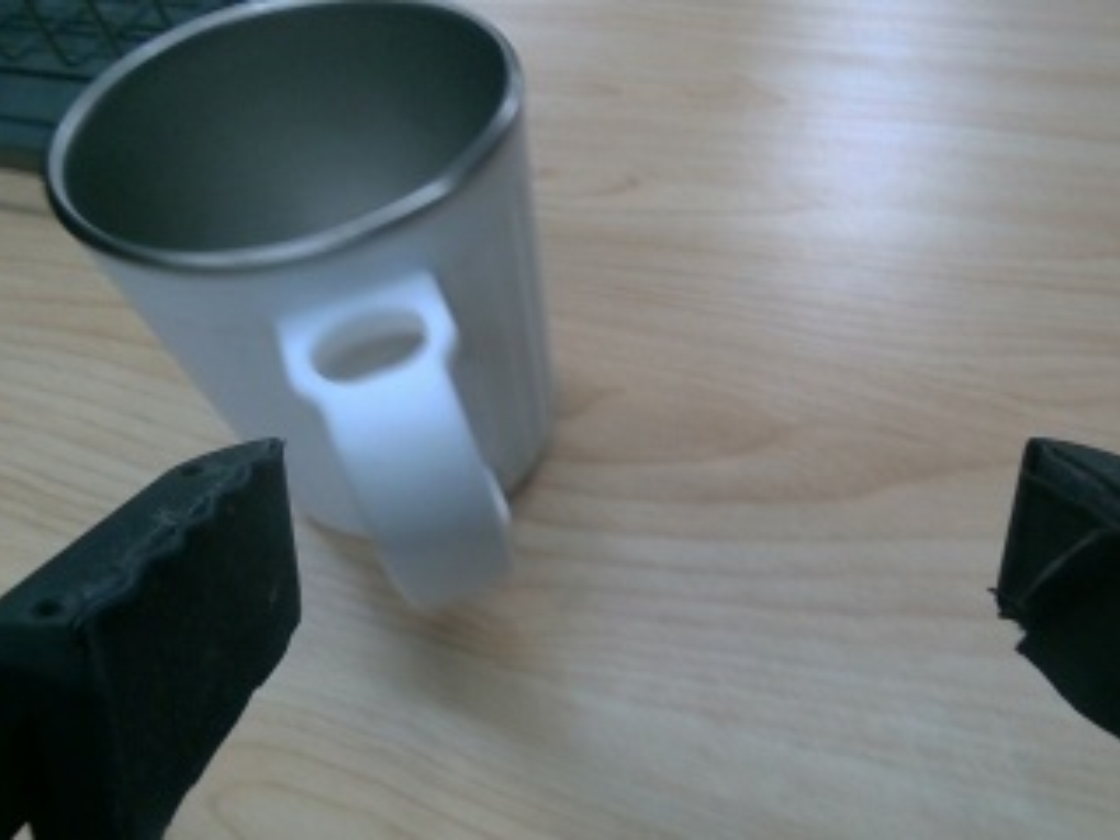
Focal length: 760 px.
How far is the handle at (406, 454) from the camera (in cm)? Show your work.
Real size: about 5.5 cm
Edge pixels: (354, 298), (454, 597)
Apparent size = sqrt((454 - 354)^2 + (597 - 298)^2) = 315 px
Distance = focal length * real size / apparent size = 760 * 5.5 / 315 = 13.3 cm
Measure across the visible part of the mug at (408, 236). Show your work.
Real size: about 7.9 cm
Edge pixels: (210, 401), (522, 142)
Apparent size = sqrt((522 - 210)^2 + (401 - 142)^2) = 405 px
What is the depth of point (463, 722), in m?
0.172
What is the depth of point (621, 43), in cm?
33.3
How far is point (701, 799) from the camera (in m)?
0.159
